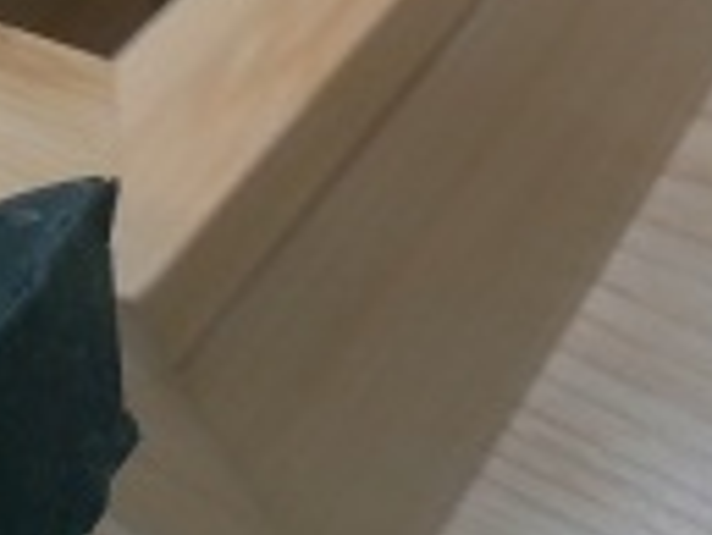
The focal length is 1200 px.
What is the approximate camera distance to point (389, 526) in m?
0.167

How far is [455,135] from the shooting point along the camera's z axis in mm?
149

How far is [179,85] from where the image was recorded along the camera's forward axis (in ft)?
0.423

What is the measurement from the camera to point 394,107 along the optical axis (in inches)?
5.35

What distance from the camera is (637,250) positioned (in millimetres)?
203

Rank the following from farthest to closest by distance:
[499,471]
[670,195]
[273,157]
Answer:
[670,195] > [499,471] > [273,157]

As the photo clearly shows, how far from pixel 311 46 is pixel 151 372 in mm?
38

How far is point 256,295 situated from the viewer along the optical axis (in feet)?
0.413

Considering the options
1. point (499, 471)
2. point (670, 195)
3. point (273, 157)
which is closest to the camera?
point (273, 157)

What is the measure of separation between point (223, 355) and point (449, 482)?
6.5 cm

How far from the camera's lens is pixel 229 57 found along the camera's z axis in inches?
5.11

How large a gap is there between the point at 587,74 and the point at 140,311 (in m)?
0.099

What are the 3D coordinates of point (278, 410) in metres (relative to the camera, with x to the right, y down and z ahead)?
(-0.008, 0.016, 0.136)

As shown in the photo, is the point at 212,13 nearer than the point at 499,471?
Yes

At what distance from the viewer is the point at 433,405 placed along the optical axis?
167 mm

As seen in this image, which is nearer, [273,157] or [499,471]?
[273,157]

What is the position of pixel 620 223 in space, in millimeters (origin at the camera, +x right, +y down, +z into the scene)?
(45, -8, 203)

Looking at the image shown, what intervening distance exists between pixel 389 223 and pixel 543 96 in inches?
1.44

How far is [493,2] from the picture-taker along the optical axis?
0.146 meters

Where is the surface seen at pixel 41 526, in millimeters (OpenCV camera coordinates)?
(-20, 16, 78)
